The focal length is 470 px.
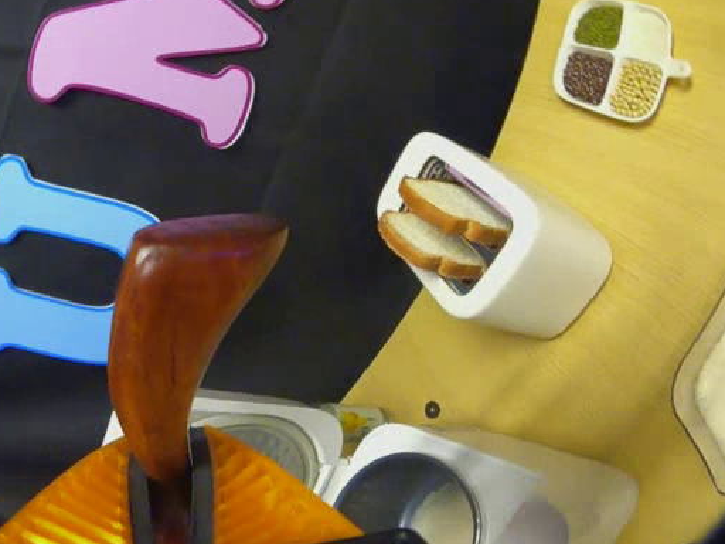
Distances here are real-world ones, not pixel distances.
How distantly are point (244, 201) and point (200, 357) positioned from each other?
529 millimetres

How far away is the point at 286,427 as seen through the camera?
1.268ft

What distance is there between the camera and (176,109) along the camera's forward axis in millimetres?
496

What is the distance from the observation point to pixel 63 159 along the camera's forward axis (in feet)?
1.509

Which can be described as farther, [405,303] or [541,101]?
[405,303]

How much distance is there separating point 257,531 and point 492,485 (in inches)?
10.79

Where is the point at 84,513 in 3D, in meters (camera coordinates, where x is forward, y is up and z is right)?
(0.076, -0.066, -0.054)

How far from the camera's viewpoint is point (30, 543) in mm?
59

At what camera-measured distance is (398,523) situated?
18.95 inches

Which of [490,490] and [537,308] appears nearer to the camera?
[490,490]

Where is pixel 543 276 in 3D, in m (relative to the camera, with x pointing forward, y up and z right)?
(0.378, -0.009, 0.163)

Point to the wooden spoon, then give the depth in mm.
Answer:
[177, 332], 83 mm

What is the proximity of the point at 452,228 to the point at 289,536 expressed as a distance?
0.319 m

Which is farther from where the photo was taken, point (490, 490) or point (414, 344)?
point (414, 344)

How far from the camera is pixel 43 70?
398mm

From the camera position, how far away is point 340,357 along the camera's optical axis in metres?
0.768

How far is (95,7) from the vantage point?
39.2 centimetres

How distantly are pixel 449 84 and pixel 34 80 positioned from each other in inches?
22.98
